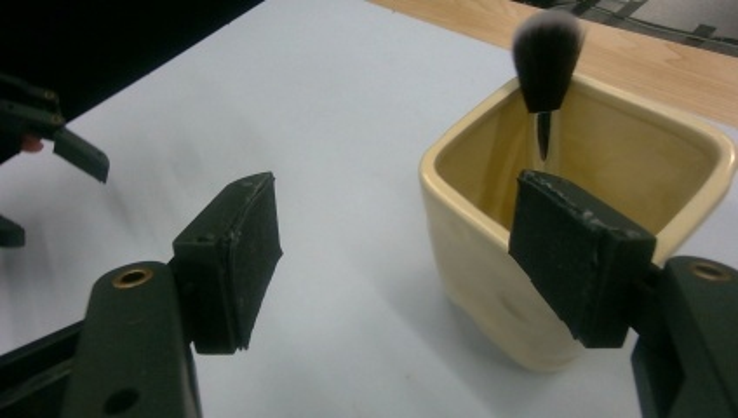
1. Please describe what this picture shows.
The picture shows the dark jaws of a gripper near a cream-coloured, square-shaped container holding a dark-bristled brush on a pale surface, with part of another dark mechanical device visible at the left.
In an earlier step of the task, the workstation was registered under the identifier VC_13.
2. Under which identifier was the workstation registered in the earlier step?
The workstation was registered under the identifier VC_13.
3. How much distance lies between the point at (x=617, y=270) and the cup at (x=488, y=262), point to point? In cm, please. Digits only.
6.5
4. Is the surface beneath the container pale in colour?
Yes, the surface is pale in colour.
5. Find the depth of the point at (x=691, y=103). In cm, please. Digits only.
29.1
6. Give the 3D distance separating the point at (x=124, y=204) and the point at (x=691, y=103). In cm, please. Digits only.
48.8
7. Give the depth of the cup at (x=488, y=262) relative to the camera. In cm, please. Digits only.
13.5
